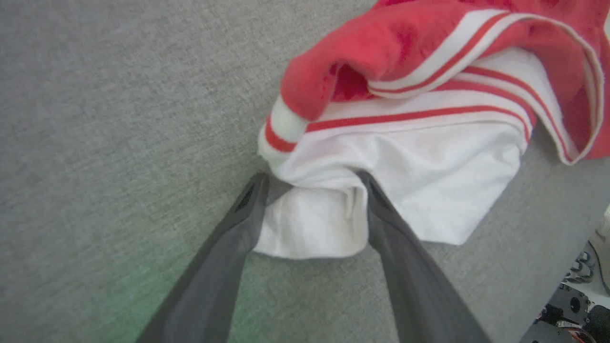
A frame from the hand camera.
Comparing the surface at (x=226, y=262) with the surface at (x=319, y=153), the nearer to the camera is the surface at (x=226, y=262).
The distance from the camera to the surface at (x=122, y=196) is 7.9 centimetres.
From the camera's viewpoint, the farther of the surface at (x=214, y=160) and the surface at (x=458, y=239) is the surface at (x=458, y=239).
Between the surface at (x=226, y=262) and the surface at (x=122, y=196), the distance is 4.6 centimetres.
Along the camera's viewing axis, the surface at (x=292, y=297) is 8.8 centimetres out.
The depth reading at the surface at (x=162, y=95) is 8.6 centimetres.
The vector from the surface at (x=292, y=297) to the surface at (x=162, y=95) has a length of 9.2 centimetres.
